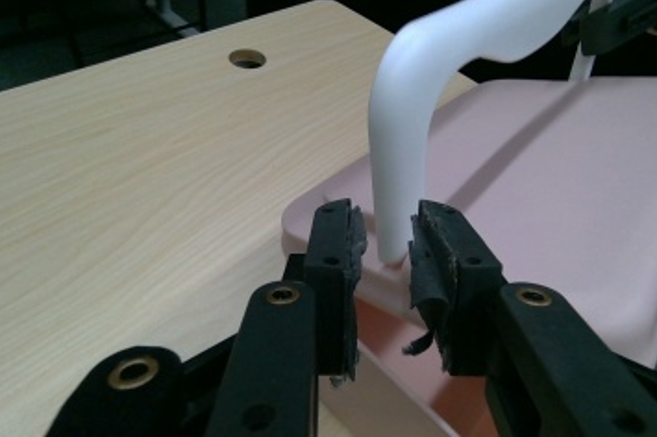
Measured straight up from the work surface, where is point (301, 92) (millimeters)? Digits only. 0
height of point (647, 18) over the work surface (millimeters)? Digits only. 235
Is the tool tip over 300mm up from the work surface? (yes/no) No.
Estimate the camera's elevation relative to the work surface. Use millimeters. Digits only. 302
